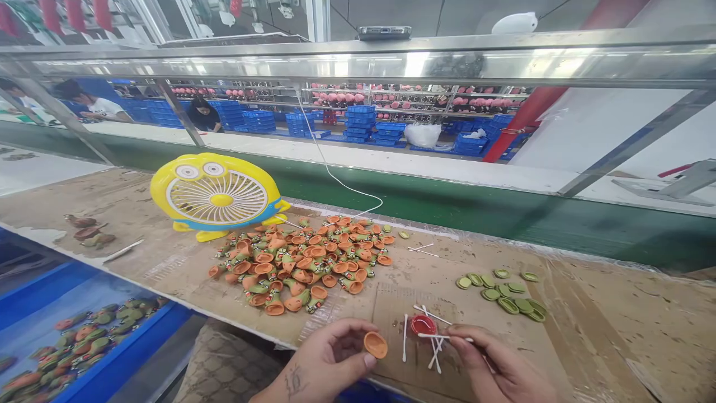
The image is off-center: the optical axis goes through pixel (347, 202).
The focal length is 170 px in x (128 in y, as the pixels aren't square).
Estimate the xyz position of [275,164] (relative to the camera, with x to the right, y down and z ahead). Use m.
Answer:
(-0.386, -0.271, 0.942)

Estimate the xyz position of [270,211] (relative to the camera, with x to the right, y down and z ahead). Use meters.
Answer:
(-0.211, 0.030, 0.482)

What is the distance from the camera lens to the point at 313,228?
0.502 m

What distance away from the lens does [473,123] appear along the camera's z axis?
4.951 m

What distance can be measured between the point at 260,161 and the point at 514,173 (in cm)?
141.5

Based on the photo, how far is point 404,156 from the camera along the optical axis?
1110mm

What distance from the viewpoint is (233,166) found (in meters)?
0.373

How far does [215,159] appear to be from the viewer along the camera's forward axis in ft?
1.160

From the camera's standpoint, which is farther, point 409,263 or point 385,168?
point 385,168

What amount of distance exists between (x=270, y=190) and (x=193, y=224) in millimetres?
221

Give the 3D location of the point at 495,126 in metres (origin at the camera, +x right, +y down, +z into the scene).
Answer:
(2.746, -1.869, 3.212)

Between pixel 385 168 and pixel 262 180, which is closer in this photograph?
pixel 262 180

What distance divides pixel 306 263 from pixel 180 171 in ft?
1.132

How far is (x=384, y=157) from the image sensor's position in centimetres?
109.1

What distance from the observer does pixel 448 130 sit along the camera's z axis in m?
4.603

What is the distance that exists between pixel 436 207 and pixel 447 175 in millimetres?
359

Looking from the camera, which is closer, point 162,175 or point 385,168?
point 162,175

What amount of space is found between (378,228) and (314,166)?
602 mm

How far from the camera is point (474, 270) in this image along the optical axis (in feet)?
1.336

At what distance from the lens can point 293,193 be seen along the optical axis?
2.245 feet

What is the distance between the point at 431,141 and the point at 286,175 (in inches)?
139.02
